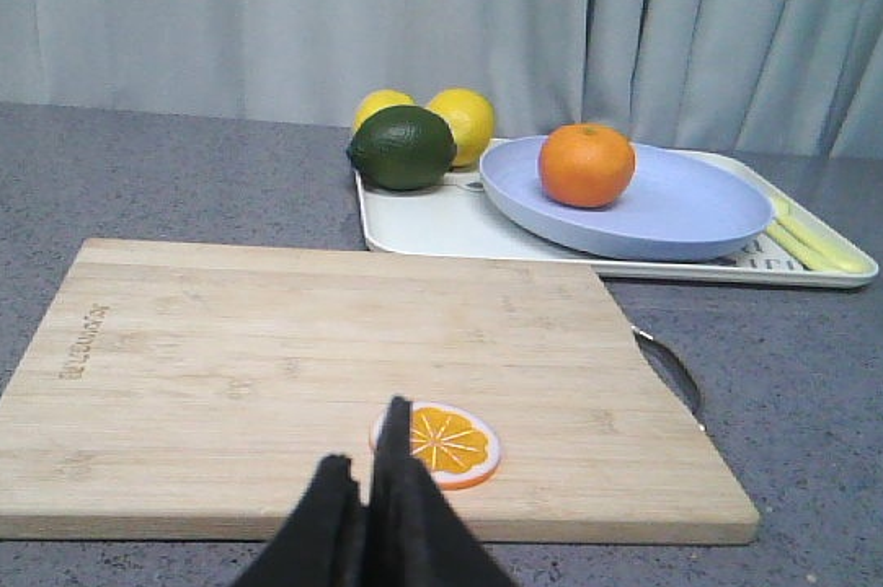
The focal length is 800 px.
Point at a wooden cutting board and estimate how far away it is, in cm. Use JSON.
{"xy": [188, 380], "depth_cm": 38.5}
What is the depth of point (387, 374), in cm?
40.5
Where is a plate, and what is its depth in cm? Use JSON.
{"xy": [681, 212], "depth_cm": 67.5}
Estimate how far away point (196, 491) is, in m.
0.323
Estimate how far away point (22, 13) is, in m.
0.727
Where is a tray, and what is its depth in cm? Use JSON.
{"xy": [449, 220], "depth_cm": 62.0}
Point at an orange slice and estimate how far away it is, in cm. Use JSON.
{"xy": [456, 445], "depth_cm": 35.5}
